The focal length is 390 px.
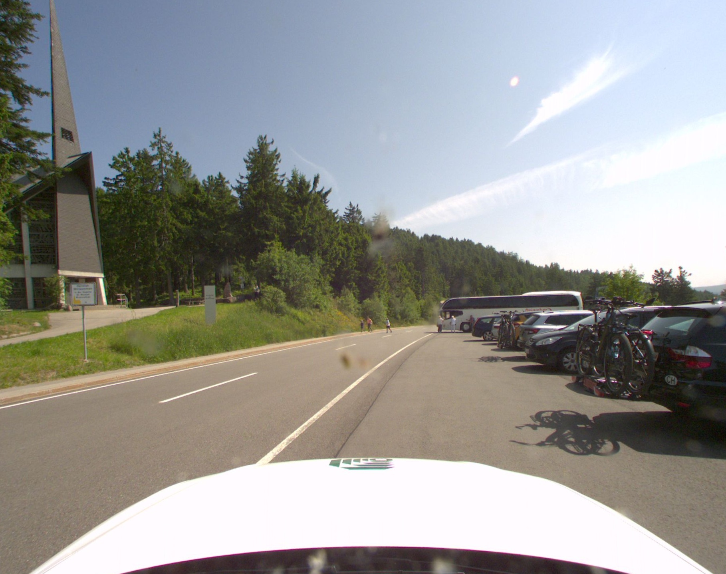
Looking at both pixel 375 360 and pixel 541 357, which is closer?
pixel 541 357

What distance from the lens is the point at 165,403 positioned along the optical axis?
283 inches

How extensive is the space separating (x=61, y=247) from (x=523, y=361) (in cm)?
3556

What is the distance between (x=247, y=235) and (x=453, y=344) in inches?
1492

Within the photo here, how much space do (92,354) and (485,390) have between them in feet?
47.3

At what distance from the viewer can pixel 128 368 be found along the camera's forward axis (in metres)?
14.2

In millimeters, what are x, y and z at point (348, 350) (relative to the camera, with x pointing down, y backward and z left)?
(3028, -18496, 747)

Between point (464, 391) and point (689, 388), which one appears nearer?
point (689, 388)

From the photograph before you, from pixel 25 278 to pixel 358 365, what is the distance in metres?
32.7

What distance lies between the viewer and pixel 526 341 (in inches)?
424

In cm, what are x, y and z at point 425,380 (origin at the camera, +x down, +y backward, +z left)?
(214, -885, -144)

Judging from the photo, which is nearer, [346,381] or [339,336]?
[346,381]

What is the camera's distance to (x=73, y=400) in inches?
320

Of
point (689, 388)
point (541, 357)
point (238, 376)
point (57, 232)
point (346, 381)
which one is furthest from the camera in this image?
point (57, 232)

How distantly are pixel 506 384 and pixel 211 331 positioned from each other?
1790 centimetres

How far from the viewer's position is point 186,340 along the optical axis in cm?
1826

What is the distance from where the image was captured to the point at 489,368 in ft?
34.4

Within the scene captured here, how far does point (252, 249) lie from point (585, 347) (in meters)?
48.4

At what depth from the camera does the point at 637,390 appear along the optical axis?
16.2ft

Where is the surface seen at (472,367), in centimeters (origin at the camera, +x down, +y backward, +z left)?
(223, -1082, -305)

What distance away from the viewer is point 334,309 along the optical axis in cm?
4897

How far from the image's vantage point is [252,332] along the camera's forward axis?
2474 cm

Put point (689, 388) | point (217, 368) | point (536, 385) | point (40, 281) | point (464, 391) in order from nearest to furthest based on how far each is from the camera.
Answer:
point (689, 388)
point (464, 391)
point (536, 385)
point (217, 368)
point (40, 281)
